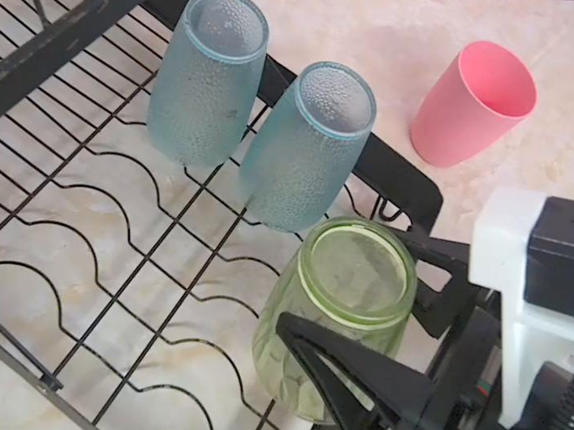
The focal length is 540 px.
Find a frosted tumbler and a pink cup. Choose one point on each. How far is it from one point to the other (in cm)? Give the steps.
Frosted tumbler: at (209, 69), depth ≈ 35.1 cm
Pink cup: at (459, 130), depth ≈ 49.0 cm
Difference in the image plane ≈ 21.0 cm
Depth difference = 49.0 − 35.1 = 13.9 cm
Total distance = √(difference in the image plane² + depth difference²) = √(21.0² + 13.9²) = 25.2 cm
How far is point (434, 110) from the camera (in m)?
0.51
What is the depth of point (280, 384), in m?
0.32
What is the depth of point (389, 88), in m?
0.58
